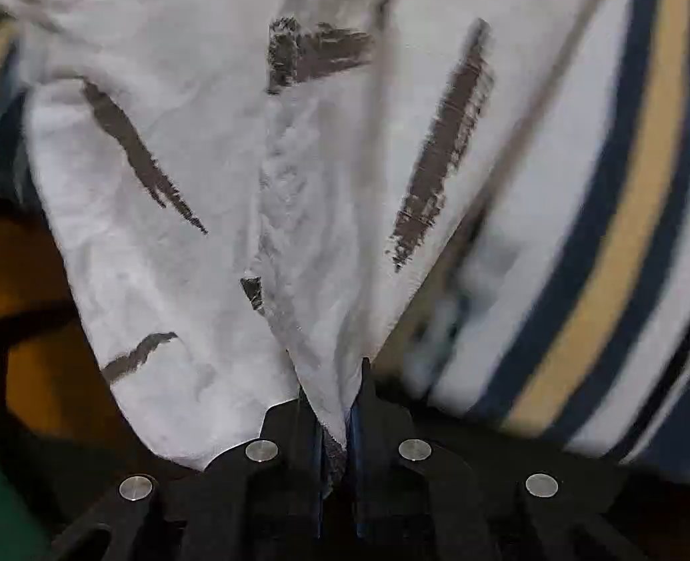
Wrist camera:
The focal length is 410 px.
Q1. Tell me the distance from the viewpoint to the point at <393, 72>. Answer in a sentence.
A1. The range from the camera to the point at <393, 72> is 120 mm.

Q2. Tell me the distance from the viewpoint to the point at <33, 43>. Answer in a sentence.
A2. The range from the camera to the point at <33, 43> is 131 mm.

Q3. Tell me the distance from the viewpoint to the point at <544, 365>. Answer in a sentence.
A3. The range from the camera to the point at <544, 365> is 142 mm.

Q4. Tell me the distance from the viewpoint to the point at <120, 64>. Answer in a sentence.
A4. The range from the camera to the point at <120, 64> is 126 mm.

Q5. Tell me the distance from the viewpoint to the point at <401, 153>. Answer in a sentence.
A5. The range from the camera to the point at <401, 153> is 121 mm.

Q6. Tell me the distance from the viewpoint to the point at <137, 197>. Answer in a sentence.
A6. The range from the camera to the point at <137, 197> is 129 mm.

